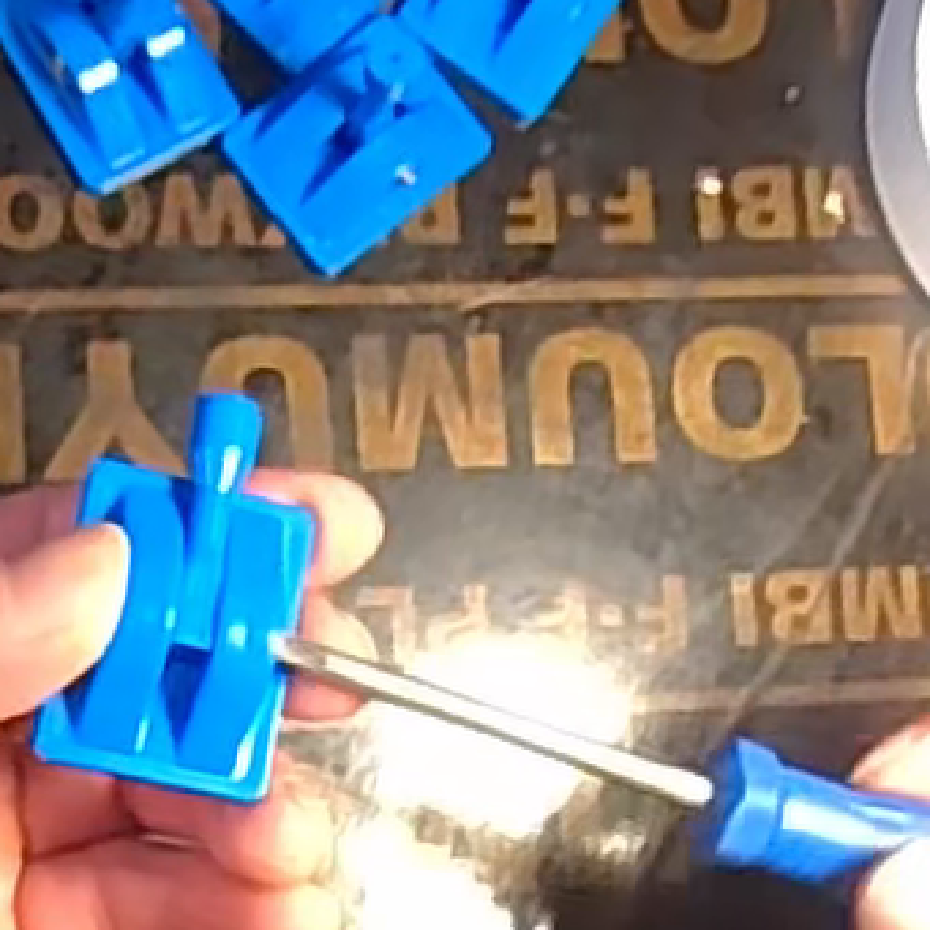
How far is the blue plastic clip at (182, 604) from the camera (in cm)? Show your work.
Edges: (223, 392), (145, 786)
Physical size ≈ 5.7 cm
Apparent size = √((223 − 145)² + (786 − 392)²) = 402 px
Focal length ≈ 1830 px
Distance from the camera = focal length × physical size / apparent size = 1830 × 5.7 / 402 = 25.9 cm
